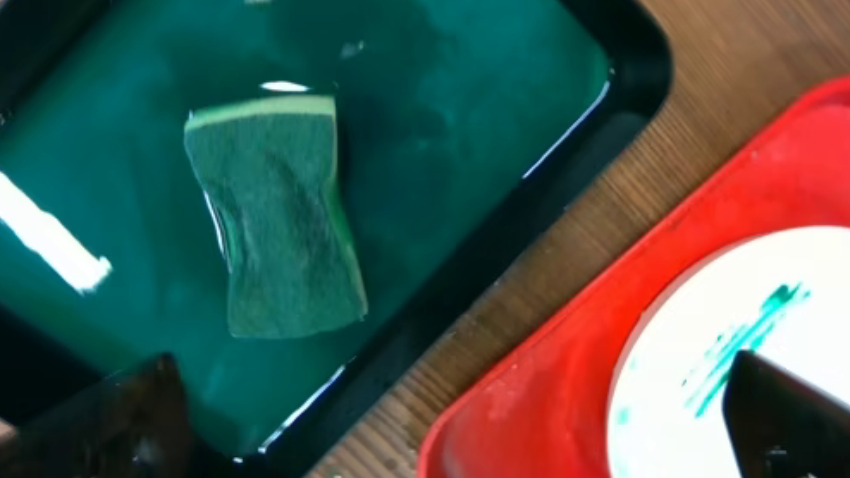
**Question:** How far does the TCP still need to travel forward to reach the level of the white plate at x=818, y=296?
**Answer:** About 15.8 cm.

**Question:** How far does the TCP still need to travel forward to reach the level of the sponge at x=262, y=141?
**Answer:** About 12.3 cm.

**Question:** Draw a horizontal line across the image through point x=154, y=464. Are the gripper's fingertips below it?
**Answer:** No.

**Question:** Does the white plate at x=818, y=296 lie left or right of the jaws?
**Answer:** Should be right.

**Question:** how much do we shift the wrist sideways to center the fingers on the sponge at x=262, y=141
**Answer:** Around 7.2 cm left.

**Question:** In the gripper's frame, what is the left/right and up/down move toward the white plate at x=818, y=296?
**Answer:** It's 18.4 cm right and 10.2 cm down in the gripper's frame.

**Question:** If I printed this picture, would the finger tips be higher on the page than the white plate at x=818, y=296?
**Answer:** No.

